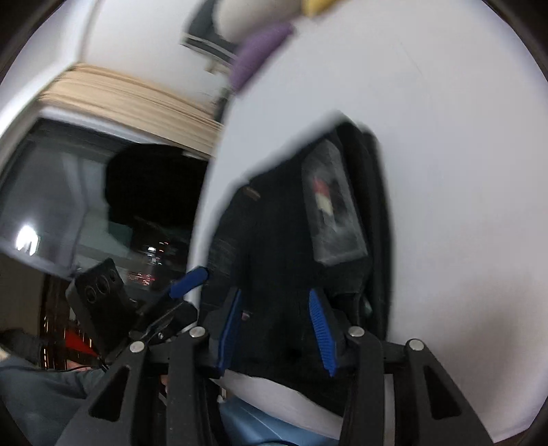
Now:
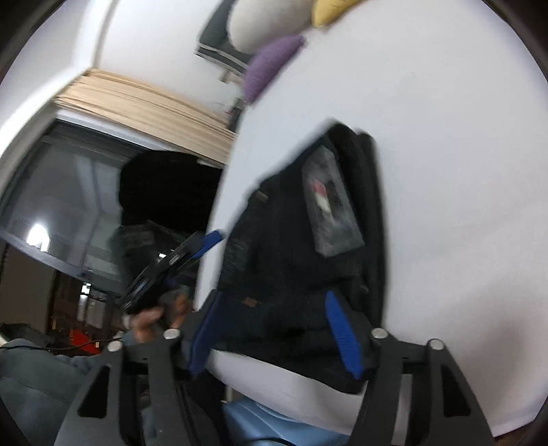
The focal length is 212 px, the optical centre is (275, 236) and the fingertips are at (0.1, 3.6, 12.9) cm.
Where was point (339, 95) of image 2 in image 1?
[338, 87]
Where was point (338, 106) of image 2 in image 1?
[338, 99]
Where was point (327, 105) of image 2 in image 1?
[324, 97]
